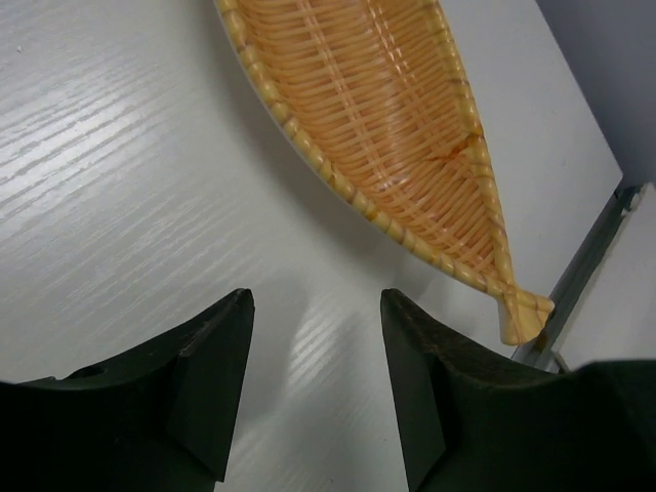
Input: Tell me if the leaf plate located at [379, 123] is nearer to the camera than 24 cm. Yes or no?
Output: yes
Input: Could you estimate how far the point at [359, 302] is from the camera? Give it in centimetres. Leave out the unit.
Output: 18.4
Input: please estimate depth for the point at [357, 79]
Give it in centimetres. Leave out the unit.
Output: 18.0
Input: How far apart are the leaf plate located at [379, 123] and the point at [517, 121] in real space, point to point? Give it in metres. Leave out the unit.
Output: 0.120
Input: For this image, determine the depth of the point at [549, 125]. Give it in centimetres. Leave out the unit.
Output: 27.1
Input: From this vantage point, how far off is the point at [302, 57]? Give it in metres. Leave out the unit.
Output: 0.164
